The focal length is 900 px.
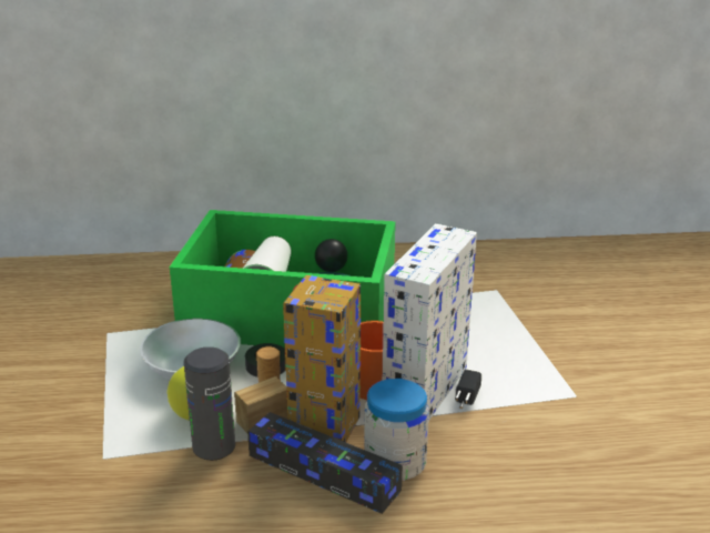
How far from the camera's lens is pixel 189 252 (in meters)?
1.31

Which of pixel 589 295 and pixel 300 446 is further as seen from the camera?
pixel 589 295

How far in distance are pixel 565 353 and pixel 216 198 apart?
71.7cm

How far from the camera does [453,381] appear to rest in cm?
121.4

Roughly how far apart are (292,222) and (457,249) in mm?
376

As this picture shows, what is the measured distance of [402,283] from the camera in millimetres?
1057

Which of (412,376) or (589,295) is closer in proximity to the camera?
(412,376)

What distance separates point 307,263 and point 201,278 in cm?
23.0

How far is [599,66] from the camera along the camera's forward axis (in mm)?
1619

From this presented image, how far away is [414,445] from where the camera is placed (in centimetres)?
103.0

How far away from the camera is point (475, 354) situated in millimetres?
1290

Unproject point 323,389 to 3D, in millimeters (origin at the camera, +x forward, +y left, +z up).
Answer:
(1064, 37, -145)

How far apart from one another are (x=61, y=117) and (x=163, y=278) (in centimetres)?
35.8

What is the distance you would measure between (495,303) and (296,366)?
0.46 meters

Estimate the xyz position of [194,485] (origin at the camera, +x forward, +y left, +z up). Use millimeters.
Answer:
(1043, 187, -256)

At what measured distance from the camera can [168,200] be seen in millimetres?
1665

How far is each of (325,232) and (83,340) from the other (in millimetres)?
403

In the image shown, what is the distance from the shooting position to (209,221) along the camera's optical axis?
140.1 cm

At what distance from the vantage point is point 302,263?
1448mm

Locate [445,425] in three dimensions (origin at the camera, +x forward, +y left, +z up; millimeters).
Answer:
(1148, -114, -202)
